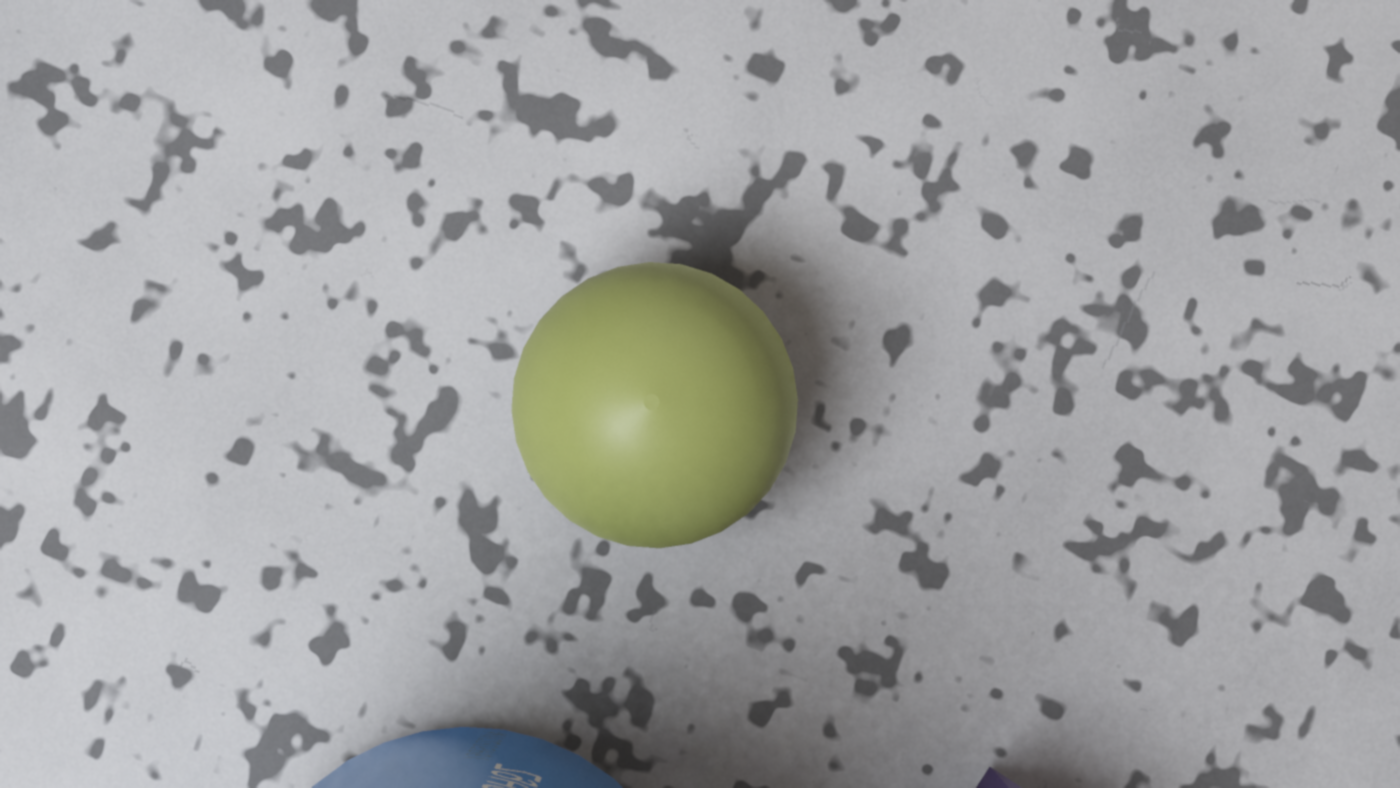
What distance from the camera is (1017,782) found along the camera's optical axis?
335 mm

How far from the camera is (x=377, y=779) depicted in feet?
0.919

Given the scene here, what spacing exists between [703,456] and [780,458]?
0.052ft

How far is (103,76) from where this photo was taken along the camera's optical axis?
338mm

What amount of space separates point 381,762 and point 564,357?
2.45 inches

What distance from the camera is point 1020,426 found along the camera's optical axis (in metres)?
0.336

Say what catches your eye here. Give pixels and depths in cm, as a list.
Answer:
- ball [654,405]: 29.4 cm

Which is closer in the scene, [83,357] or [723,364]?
[723,364]

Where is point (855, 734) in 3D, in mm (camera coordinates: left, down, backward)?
(-24, 53, -335)

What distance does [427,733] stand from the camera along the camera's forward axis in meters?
0.325

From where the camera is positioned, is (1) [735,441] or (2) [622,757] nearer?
(1) [735,441]

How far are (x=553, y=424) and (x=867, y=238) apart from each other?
6.6 centimetres

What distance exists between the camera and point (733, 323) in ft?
0.991

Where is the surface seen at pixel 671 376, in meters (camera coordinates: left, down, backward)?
(0.004, -0.002, -0.295)

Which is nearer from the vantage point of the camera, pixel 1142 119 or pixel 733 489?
pixel 733 489

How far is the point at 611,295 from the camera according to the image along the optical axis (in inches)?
11.91

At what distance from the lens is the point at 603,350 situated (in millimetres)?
297

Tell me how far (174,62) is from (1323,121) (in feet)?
0.594
